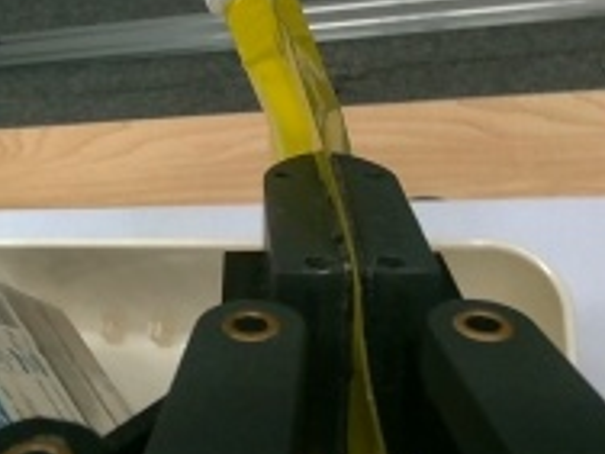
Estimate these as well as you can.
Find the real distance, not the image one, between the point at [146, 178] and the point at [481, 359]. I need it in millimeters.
Approximately 354 millimetres.
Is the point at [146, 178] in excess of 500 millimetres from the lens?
No.
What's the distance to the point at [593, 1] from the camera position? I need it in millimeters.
Approximately 1099 millimetres.
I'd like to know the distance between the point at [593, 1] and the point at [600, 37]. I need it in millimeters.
Approximately 60 millimetres.
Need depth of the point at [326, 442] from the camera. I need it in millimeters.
Approximately 84 millimetres.
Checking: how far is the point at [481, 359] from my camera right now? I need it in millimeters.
Approximately 69 millimetres.
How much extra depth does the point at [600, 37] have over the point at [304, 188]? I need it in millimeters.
Approximately 985 millimetres.
